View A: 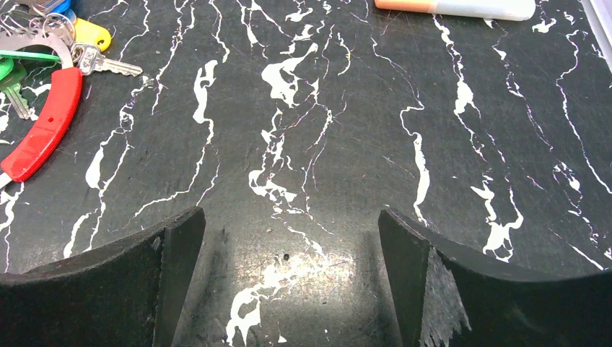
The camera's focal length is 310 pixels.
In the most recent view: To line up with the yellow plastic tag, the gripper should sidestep left.
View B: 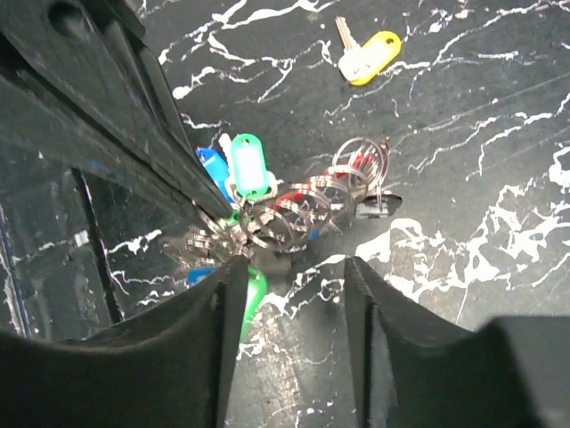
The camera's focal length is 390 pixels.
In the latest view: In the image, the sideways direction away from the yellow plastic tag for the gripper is left.
